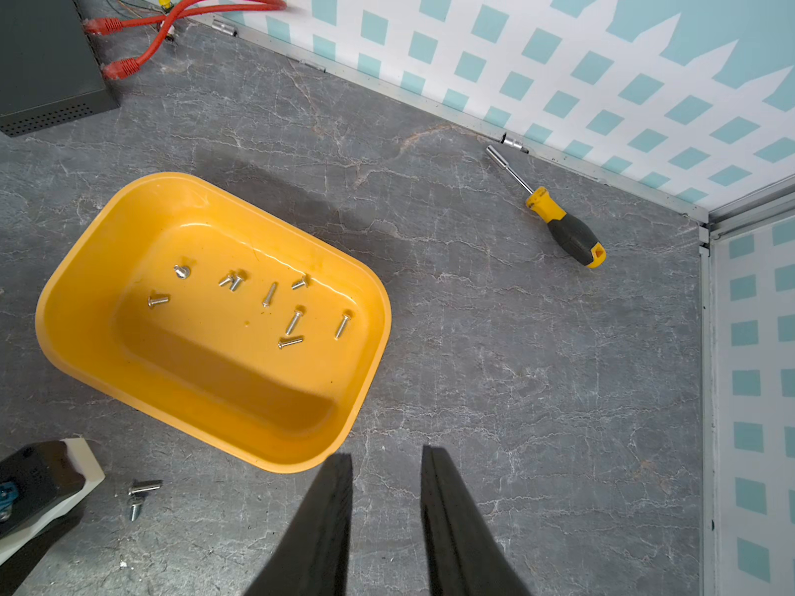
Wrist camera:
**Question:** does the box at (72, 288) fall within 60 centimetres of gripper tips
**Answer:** yep

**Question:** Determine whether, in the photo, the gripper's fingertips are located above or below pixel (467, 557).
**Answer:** above

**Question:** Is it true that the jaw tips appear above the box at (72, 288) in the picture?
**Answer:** nope

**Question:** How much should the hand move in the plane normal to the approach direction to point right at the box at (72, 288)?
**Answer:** left 25.1 centimetres, down 3.0 centimetres

